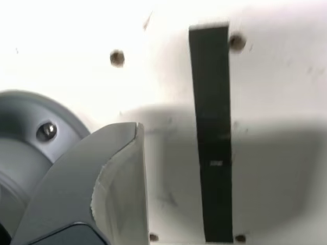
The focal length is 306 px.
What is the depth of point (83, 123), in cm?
19.4
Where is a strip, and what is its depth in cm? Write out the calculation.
Location: (212, 134)
Edges: (196, 134), (230, 133)
Span in the image = sqrt((230 - 196)^2 + (134 - 133)^2) = 34 px
Real span ≈ 2.0 cm
Distance = focal length * real span / span in the image = 306 * 2.0 / 34 = 18.0 cm
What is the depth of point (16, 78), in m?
0.19
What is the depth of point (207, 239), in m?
0.22
